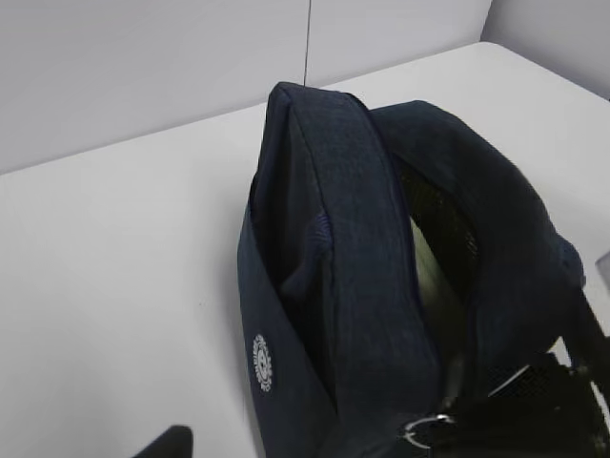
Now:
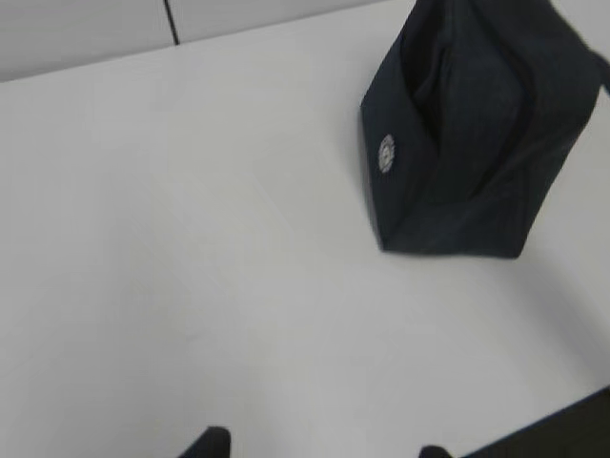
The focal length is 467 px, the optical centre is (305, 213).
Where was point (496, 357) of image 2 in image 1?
out of view
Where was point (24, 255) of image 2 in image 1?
out of view
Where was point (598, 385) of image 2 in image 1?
out of view
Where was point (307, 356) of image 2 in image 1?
out of view
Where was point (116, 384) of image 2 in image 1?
out of view
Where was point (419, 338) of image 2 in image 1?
out of view
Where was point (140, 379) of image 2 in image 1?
out of view
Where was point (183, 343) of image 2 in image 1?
out of view
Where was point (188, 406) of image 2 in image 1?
out of view
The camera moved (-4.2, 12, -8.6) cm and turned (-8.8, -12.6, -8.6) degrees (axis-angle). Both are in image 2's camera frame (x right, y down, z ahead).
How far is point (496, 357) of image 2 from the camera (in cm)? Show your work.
Match in image 1: out of view, so can't triangulate
Estimated depth ≈ 37.4 cm
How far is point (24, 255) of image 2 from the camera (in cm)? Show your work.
Match in image 1: out of view, so can't triangulate
Estimated depth ≈ 43.0 cm
